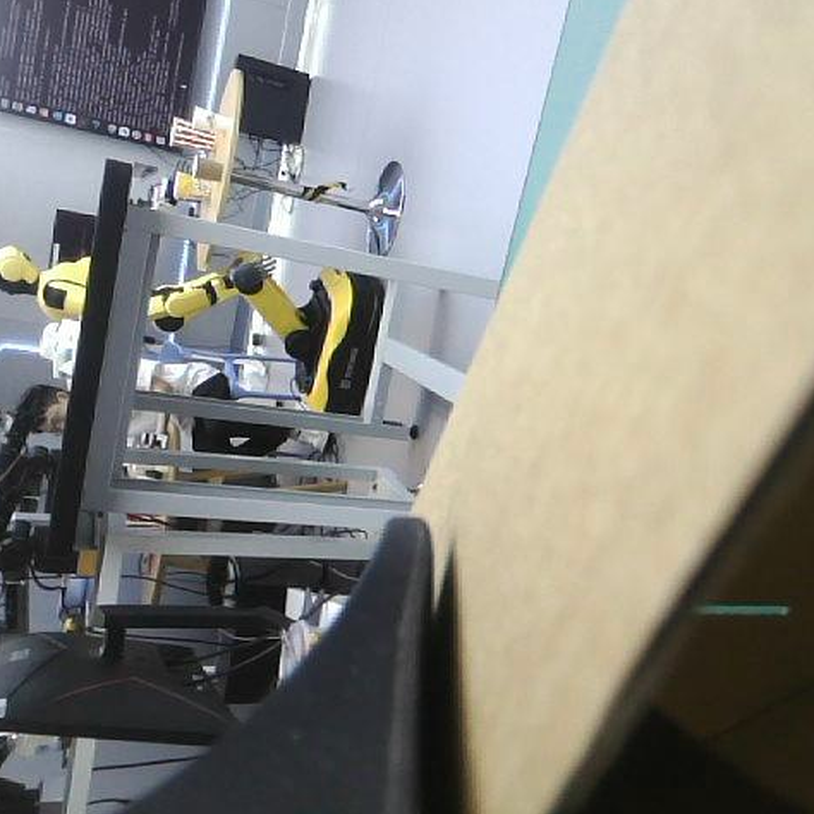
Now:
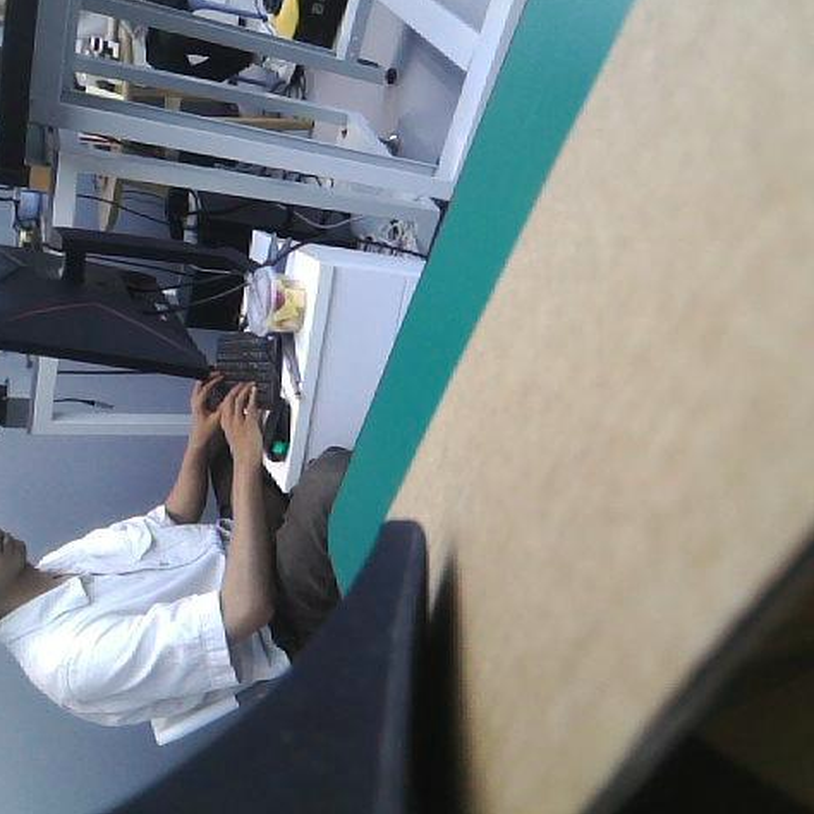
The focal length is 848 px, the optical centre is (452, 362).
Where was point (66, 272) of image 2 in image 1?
[106, 649]
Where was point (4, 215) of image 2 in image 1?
[51, 604]
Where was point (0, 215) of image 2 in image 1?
[47, 605]
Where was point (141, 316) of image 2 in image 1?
[177, 687]
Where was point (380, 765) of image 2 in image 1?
on the gripper
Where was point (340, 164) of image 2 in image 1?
[371, 513]
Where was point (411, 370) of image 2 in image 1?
hidden
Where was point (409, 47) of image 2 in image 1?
[427, 405]
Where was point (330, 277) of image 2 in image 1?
hidden
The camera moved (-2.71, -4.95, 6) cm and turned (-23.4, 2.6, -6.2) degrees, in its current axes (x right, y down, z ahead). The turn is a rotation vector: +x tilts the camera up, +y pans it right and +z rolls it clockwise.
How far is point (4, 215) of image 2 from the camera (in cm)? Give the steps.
In image 1: (51, 604)
Lens distortion: small
With the camera's turn undone = (51, 604) rotated by (23.4, -2.6, 6.2) degrees = (6, 206)
Disparity in y = 206 - 215 = -9 px, too small to triangulate
Depth by eye ≈ 262.2 cm
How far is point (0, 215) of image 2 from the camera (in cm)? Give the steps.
In image 1: (47, 605)
Lens distortion: small
With the camera's turn undone = (47, 605) rotated by (23.4, -2.6, 6.2) degrees = (2, 206)
Disparity in y = 206 - 215 = -9 px, too small to triangulate
Depth by eye ≈ 261.6 cm
